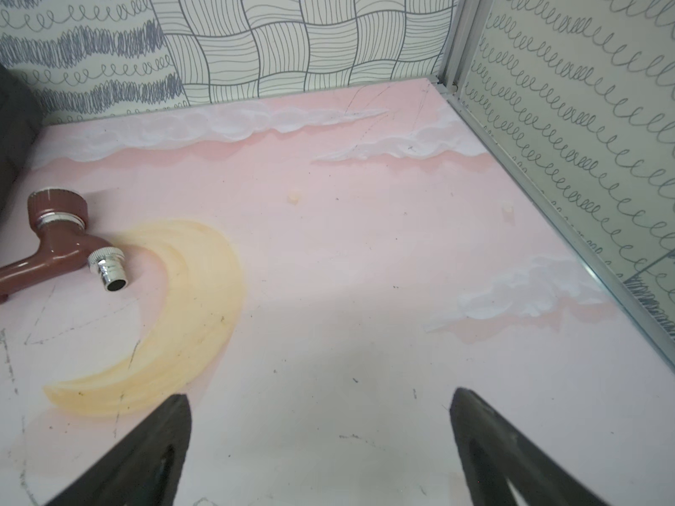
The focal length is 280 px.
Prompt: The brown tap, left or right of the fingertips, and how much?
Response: 8 inches to the left

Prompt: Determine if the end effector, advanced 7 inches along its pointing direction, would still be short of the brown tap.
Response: No

